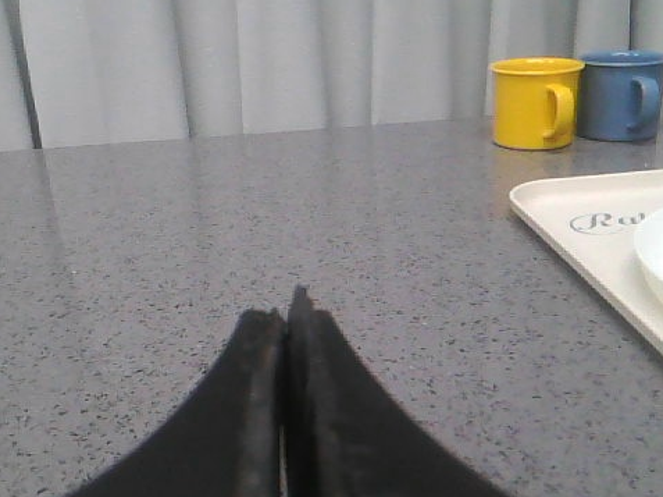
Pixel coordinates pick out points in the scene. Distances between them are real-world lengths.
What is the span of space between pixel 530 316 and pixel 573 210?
5.65 inches

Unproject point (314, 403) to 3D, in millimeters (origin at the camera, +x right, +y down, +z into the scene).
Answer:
(-2, 19, 87)

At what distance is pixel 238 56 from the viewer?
26.53 inches

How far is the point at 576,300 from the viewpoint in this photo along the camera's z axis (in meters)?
0.35

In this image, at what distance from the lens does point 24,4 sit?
2.038 ft

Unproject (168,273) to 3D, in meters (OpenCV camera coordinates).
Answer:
(-0.095, 0.015, 0.395)

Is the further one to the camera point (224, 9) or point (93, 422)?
point (224, 9)

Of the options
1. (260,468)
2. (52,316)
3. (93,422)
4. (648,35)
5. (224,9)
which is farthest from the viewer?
(648,35)

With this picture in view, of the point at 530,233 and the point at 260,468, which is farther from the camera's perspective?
the point at 530,233

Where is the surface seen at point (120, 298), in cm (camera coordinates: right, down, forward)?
(-11.5, 2.7, 36.8)

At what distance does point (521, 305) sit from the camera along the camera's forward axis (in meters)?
0.34

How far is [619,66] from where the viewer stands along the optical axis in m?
0.57

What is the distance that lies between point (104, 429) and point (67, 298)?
4.97 inches

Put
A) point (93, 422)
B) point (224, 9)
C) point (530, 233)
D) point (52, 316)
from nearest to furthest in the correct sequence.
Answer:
1. point (93, 422)
2. point (52, 316)
3. point (530, 233)
4. point (224, 9)

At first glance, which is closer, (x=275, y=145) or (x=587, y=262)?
(x=587, y=262)

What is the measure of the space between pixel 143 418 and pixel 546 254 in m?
0.24

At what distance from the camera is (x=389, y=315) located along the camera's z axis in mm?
338

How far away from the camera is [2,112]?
66.4 centimetres

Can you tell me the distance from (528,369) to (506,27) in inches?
19.04

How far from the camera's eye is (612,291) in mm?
330

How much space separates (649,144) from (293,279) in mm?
376

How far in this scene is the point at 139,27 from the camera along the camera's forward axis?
642 mm

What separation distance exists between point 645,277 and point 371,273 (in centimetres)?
13.4
